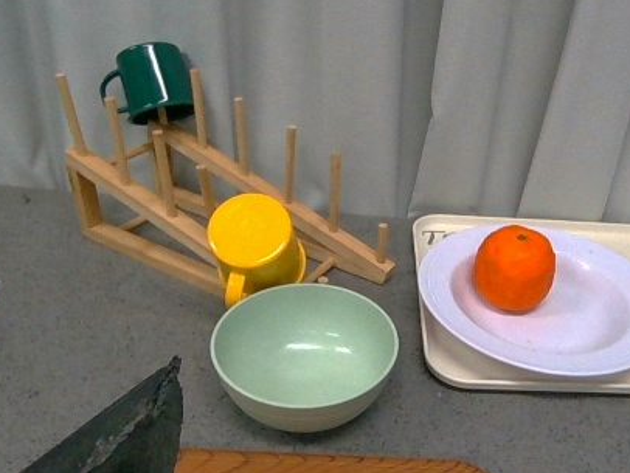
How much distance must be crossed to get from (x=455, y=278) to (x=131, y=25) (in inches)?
17.20

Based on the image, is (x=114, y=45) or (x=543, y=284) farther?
(x=114, y=45)

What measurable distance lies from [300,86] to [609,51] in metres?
0.321

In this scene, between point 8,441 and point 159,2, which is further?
point 159,2

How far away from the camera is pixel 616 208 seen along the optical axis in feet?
2.327

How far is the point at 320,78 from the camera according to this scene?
0.683m

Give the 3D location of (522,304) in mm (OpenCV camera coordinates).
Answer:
(190, 63, 552)

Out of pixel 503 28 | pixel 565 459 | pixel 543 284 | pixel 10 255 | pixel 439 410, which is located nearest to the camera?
pixel 565 459

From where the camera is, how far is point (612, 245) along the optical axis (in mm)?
691

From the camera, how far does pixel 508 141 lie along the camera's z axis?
27.19 inches

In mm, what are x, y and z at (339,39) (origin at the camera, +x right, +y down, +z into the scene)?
(26, -201, 649)

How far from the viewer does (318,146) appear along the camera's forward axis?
2.359ft

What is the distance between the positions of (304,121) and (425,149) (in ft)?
0.456

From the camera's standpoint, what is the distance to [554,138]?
658mm

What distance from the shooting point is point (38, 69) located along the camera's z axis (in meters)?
0.752

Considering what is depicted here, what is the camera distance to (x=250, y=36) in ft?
2.229

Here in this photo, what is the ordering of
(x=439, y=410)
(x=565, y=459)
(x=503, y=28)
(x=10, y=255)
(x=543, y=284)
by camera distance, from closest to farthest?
(x=565, y=459) → (x=439, y=410) → (x=543, y=284) → (x=503, y=28) → (x=10, y=255)

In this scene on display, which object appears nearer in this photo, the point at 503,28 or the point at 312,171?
the point at 503,28

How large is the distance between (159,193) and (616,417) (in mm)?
534

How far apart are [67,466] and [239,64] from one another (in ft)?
2.173

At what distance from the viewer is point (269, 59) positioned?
677 mm

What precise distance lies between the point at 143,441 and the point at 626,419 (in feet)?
1.577

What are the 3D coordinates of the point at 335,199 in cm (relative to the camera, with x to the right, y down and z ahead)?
(2.3, -3.7, 64.0)
